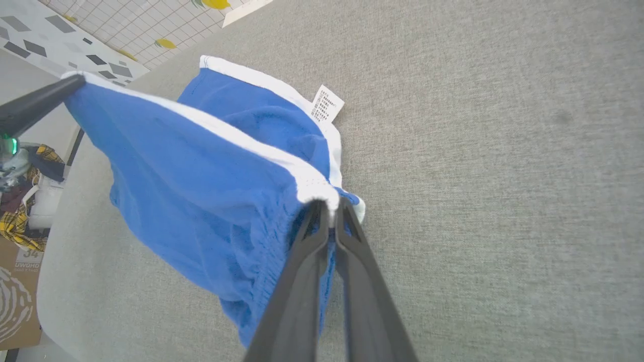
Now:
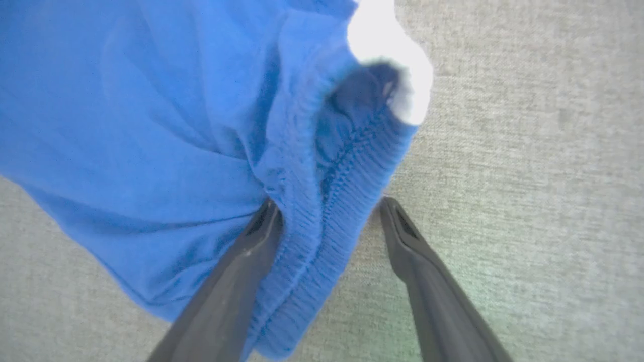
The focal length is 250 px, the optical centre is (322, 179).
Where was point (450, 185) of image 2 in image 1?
[418, 215]
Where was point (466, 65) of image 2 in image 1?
[416, 142]
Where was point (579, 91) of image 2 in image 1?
[493, 141]
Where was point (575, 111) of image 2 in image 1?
[492, 154]
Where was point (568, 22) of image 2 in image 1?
[479, 99]
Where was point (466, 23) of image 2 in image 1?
[412, 118]
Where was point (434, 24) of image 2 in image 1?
[394, 123]
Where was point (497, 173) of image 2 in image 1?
[447, 203]
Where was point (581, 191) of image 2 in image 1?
[508, 205]
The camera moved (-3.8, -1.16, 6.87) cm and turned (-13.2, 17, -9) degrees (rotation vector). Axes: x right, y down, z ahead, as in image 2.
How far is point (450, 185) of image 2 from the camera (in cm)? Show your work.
Match in image 1: (418, 215)
Lens distortion: small
Corrected for the turn = (418, 215) rotated by (13.2, -17, 9) degrees = (337, 164)
Disparity in x = 337 − 450 = -113 px
Pixels from centre = 337 − 322 = 15 px
Depth = (focal length × move right − pixels from centre × move ahead) ÷ disparity = (250 × (-3.8) − 15 × 6.87) ÷ (-113) = (-950 − 103.05) ÷ (-113) = -1053.05 ÷ (-113) = 9.3 cm
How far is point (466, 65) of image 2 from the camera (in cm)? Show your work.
Match in image 1: (416, 142)
Lens distortion: small
Corrected for the turn = (416, 142) rotated by (13.2, -17, 9) degrees = (350, 94)
Disparity in x = 350 − 466 = -116 px
Pixels from centre = 350 − 322 = 28 px
Depth = (focal length × move right − pixels from centre × move ahead) ÷ disparity = (250 × (-3.8) − 28 × 6.87) ÷ (-116) = (-950 − 192.36) ÷ (-116) = -1142.36 ÷ (-116) = 9.8 cm
